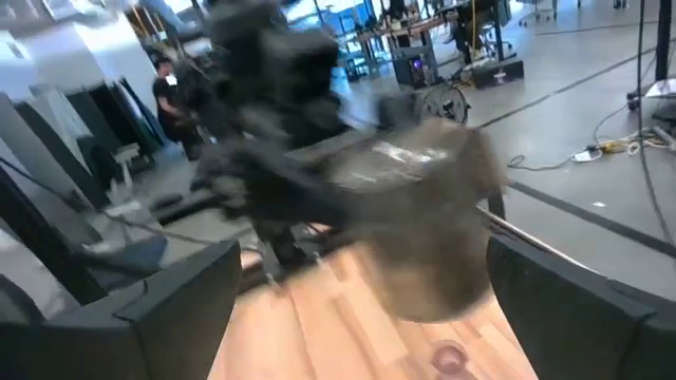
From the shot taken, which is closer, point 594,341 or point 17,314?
point 594,341

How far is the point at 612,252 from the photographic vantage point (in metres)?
1.540

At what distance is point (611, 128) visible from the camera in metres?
2.434

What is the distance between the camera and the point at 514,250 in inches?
3.67

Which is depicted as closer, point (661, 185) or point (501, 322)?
point (501, 322)

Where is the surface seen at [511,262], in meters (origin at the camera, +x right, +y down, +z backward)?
(0.048, 0.019, -0.094)

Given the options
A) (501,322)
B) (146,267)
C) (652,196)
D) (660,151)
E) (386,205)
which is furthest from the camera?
(660,151)

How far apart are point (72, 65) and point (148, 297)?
559.5 centimetres

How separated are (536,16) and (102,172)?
665.4 centimetres

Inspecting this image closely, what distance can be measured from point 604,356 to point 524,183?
2.490m

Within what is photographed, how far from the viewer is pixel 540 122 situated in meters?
2.884

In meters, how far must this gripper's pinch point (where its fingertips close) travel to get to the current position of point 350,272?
0.582

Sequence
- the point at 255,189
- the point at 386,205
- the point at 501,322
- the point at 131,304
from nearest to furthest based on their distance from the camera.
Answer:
the point at 131,304
the point at 386,205
the point at 255,189
the point at 501,322

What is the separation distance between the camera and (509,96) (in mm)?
3651

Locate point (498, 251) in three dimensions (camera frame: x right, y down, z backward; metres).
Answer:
(0.048, 0.018, -0.101)

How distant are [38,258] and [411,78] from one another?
514.7 centimetres

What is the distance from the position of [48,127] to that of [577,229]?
15.842ft

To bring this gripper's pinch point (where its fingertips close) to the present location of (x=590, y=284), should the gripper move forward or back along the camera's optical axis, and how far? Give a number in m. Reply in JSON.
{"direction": "back", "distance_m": 0.038}

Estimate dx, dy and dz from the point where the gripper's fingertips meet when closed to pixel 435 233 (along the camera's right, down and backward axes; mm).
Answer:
(34, 0, -44)

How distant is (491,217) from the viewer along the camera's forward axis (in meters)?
0.651

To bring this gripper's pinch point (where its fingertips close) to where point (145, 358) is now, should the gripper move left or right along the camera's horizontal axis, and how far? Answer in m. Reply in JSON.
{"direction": "left", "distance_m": 0.045}

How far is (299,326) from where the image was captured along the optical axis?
59.4 cm

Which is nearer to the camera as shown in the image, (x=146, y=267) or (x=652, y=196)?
(x=146, y=267)

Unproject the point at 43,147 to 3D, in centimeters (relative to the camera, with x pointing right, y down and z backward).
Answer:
(-310.3, -47.7, -361.5)

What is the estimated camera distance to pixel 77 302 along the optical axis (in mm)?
627

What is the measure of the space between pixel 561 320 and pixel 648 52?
4486 mm

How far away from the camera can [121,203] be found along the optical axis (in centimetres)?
372.6
